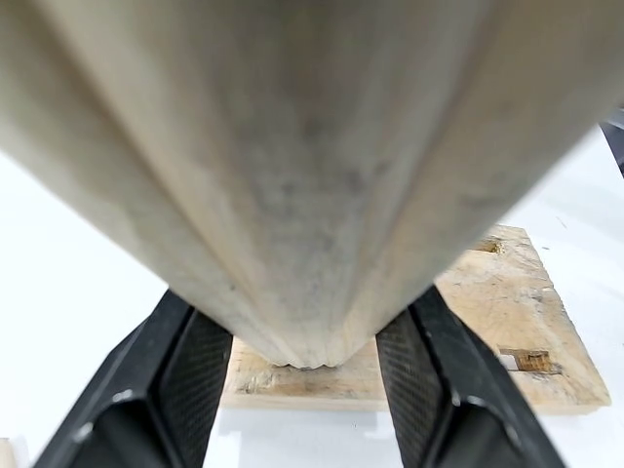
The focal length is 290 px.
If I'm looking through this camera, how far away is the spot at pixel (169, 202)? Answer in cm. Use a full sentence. From where the picture was taken, the spot at pixel (169, 202) is about 3.9 centimetres away.
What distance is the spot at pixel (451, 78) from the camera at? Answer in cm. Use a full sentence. The z-distance from the camera to the spot at pixel (451, 78) is 3.0 centimetres.
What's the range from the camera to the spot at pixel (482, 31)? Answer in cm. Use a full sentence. The camera is separated from the spot at pixel (482, 31) by 2.7 centimetres.
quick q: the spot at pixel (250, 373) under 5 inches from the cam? Yes.
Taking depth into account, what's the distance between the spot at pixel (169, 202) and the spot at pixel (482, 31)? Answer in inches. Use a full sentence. A string stretched from the spot at pixel (169, 202) to the spot at pixel (482, 31) would measure 1.5 inches.
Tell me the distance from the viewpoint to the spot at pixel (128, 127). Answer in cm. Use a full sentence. The estimated depth of the spot at pixel (128, 127) from the camera is 3.2 centimetres.
